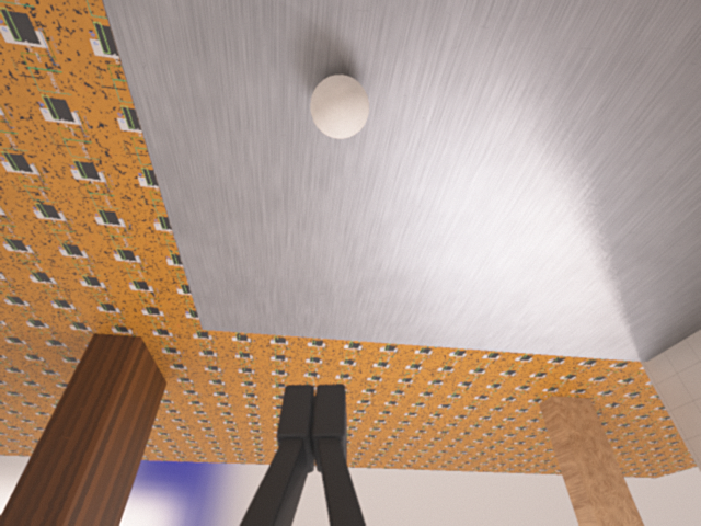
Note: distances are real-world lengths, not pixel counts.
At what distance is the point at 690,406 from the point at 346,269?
0.563 metres

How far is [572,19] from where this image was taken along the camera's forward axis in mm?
247

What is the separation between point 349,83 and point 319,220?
15.6cm

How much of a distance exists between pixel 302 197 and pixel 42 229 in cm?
148.3

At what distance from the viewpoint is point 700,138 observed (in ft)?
1.027

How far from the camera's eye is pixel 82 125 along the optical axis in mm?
1054

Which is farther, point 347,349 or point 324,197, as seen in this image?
point 347,349

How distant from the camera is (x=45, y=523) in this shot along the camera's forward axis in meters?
1.417

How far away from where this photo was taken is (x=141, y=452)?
6.897 ft

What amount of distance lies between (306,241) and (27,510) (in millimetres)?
1859

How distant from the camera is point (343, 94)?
0.249 metres

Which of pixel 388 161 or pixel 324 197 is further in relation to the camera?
pixel 324 197

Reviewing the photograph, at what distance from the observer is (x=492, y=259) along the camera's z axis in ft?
1.409

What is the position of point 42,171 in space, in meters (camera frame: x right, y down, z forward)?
(-0.976, -0.290, 1.172)

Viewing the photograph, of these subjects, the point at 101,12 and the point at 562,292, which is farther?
the point at 101,12

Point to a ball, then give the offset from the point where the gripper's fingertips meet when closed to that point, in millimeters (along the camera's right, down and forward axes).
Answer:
(340,106), offset (3, -149, 136)

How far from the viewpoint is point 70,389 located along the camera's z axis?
1736 millimetres

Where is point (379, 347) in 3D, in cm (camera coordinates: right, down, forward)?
(16.1, 47.0, 205.2)
